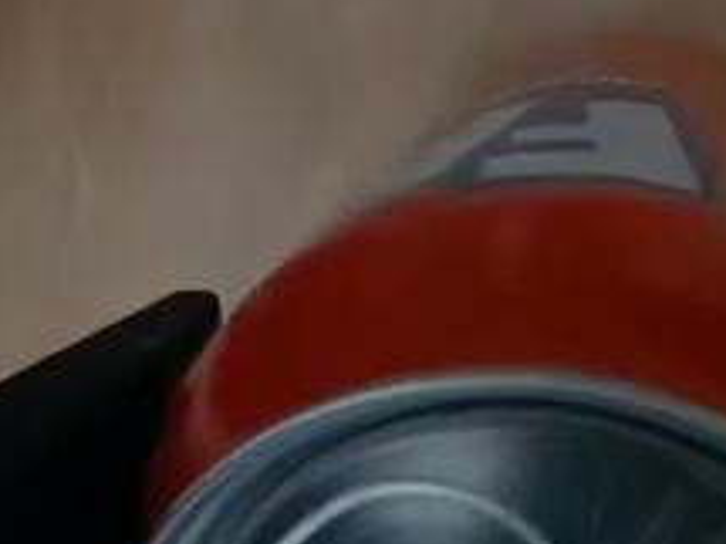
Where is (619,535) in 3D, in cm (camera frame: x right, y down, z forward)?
(1.7, 1.7, 7.0)

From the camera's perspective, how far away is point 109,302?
203 millimetres

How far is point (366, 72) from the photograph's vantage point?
0.178 meters

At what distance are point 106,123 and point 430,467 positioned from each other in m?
0.137

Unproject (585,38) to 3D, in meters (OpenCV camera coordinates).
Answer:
(0.035, -0.036, 0.166)

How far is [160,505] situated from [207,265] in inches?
4.78

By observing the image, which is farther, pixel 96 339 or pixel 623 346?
pixel 96 339

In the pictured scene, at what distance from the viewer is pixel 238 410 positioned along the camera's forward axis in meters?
0.074

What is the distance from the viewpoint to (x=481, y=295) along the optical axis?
0.072 m

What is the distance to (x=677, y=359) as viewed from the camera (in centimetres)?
6.8

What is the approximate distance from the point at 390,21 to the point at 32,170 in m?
0.071

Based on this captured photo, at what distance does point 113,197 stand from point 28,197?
16 mm

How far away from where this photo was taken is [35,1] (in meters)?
0.190

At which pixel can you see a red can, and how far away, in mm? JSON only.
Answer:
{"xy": [582, 437], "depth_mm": 69}

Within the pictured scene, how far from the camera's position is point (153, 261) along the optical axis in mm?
199

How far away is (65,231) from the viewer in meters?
0.202

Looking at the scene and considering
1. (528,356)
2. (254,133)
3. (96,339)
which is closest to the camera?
(528,356)

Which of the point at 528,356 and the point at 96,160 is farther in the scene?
the point at 96,160
